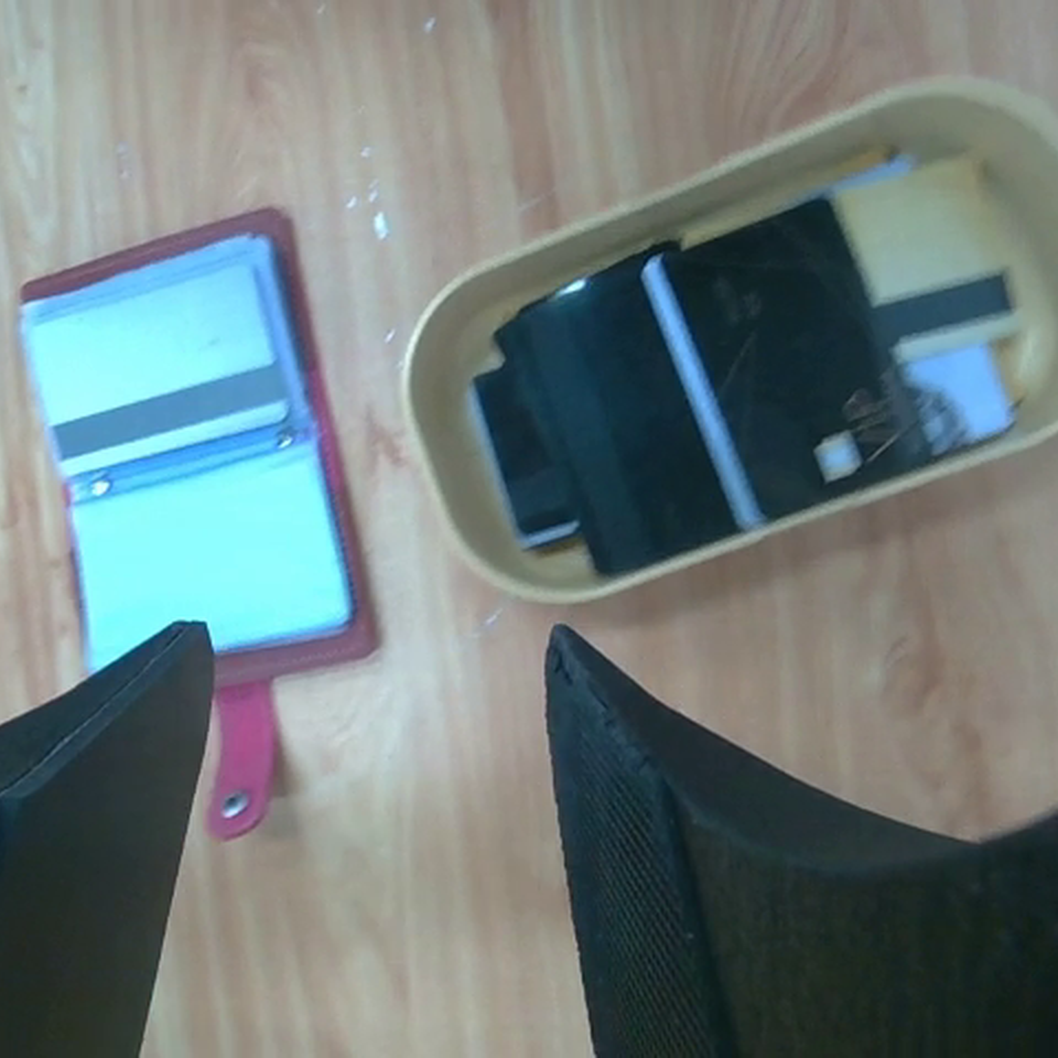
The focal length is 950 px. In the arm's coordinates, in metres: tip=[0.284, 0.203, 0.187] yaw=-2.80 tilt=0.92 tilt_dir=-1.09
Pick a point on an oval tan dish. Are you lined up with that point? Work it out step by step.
Oval tan dish: pixel (937, 120)
Spot straight below the gripper: (482, 604)
Gap right in the image ≈ 0.134 m
Gap up in the image ≈ 0.140 m
Image right, in the arm's axes = (cos(yaw), sin(yaw)) = (cos(-2.80), sin(-2.80)) = (-0.942, -0.335)
Image up, in the arm's axes = (-sin(yaw), cos(yaw)) = (0.335, -0.942)
Move = gap right * image right + gap up * image up = 0.134 * (-0.942, -0.335) + 0.140 * (0.335, -0.942) = (-0.079, -0.177) m
Target = tip + move = (0.284, 0.203) + (-0.079, -0.177) = (0.205, 0.026) m
Length of the move = sqrt((-0.079)^2 + (-0.177)^2) = 0.194 m
Lined up (within 0.02 m)? 0.194 >= 0.02, so no
